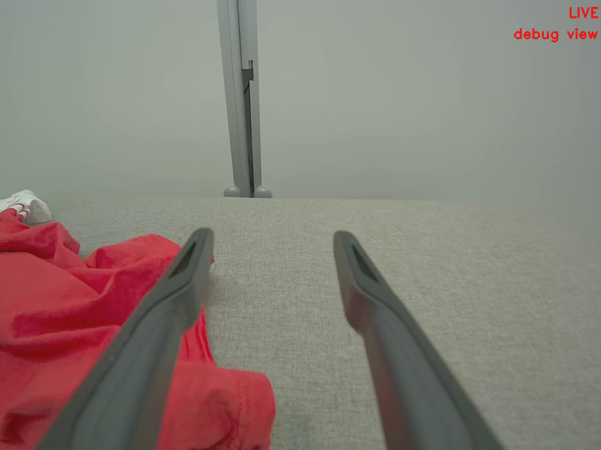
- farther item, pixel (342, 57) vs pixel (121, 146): Pixel (121, 146)
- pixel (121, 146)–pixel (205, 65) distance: 25.8 cm
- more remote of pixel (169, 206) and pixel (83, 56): Pixel (83, 56)
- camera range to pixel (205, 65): 54.9 cm
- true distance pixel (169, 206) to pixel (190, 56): 34.4 cm
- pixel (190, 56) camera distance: 54.1 cm
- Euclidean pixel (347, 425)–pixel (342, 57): 56.0 cm
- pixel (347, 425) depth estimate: 16.0 cm
